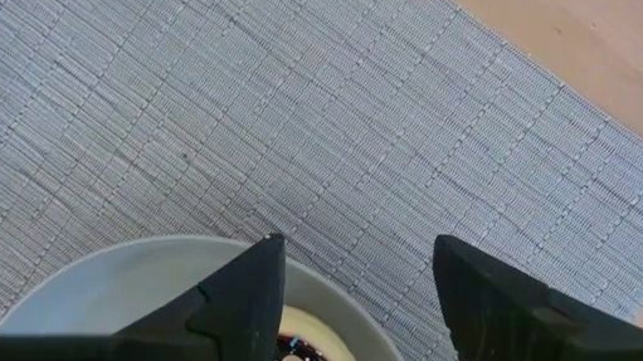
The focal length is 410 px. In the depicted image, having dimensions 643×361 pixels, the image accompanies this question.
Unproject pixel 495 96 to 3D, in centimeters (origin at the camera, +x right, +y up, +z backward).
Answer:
(7.3, 3.6, -17.2)

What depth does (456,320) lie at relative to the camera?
92 millimetres

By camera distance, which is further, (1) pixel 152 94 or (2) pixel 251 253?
(1) pixel 152 94

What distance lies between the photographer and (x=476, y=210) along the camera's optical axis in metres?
0.172

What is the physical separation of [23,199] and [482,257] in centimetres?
19.4

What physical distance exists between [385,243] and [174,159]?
9.9 centimetres

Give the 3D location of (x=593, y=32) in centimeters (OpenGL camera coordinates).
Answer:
(11.4, 6.2, -17.0)

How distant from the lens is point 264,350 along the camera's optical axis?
8.1 centimetres

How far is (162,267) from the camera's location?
0.165 meters

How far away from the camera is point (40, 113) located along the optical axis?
0.183m

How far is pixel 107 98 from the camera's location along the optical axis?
18.2 centimetres

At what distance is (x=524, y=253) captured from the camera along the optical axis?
0.170 meters

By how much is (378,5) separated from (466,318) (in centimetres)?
13.6

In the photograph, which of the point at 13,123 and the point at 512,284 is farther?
the point at 13,123

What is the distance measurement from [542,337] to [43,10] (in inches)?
8.76

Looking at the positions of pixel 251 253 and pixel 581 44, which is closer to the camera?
pixel 251 253

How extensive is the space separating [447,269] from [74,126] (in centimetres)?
17.0

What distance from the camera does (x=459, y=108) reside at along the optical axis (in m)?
0.172

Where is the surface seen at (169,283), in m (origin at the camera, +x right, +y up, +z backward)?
(-0.063, -0.043, -0.168)

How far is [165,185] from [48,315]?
0.069 meters

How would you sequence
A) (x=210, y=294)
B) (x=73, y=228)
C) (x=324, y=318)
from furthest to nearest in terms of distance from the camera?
(x=73, y=228) → (x=324, y=318) → (x=210, y=294)

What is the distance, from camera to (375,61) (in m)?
0.175

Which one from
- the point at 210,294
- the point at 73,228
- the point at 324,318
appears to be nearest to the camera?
the point at 210,294
